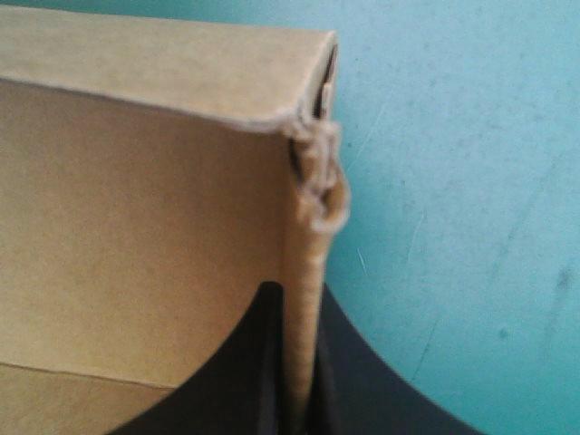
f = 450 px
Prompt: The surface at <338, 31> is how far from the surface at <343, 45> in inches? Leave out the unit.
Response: 0.3

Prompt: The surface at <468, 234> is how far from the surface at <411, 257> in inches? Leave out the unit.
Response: 1.1

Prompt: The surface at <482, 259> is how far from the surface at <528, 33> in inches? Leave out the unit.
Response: 4.2

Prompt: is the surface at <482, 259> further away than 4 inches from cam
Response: yes

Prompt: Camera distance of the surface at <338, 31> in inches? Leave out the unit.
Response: 8.3

